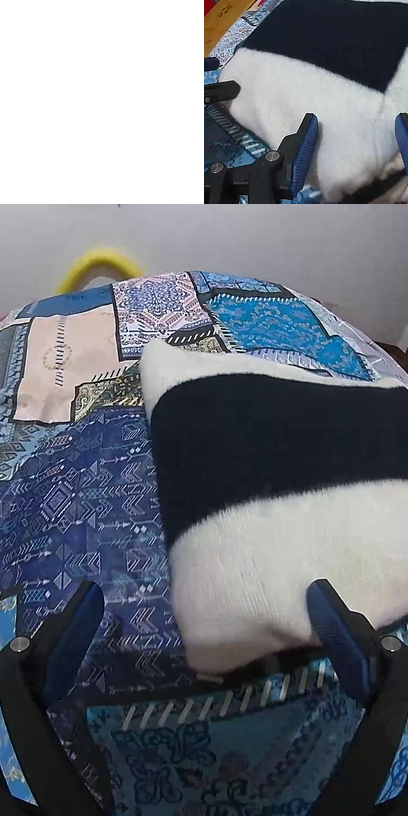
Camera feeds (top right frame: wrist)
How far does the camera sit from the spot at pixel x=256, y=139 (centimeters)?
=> The depth is 19.5 centimeters.
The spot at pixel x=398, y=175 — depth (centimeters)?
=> About 11.6 centimeters.
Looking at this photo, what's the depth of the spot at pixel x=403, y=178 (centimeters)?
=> Looks like 11.7 centimeters.
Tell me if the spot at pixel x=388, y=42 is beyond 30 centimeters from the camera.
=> No
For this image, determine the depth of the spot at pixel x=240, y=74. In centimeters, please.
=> Depth: 19.8 centimeters.
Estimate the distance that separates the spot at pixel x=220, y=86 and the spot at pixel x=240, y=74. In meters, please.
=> Approximately 0.029 meters.
